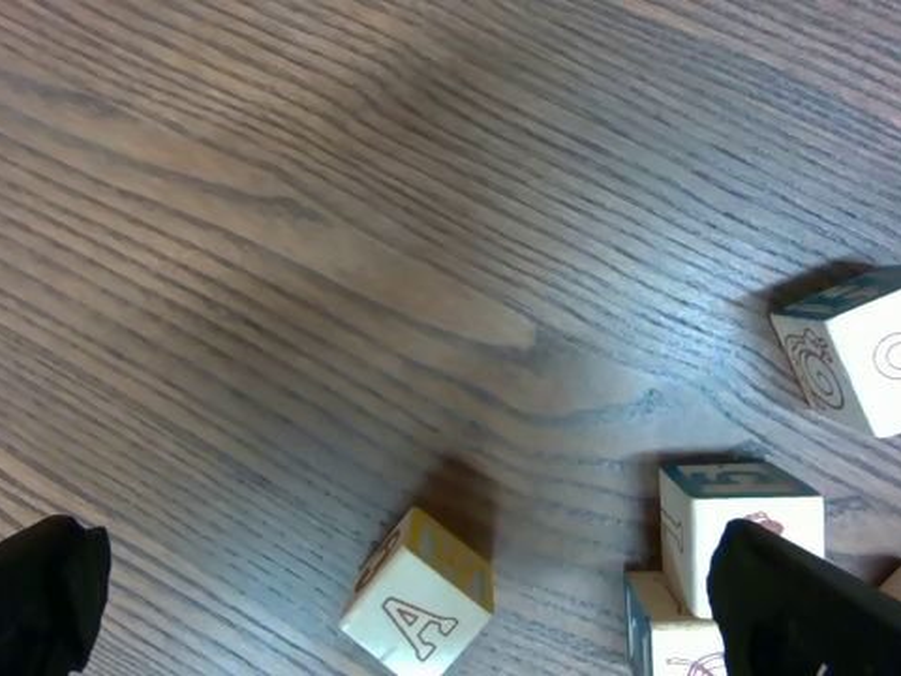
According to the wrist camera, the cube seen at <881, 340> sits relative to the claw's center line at 12 mm up.
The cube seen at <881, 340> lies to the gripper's right.
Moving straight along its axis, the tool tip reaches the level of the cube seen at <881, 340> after 53 mm.
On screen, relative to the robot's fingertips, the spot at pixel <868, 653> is lower.
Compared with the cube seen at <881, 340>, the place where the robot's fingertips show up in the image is lower.
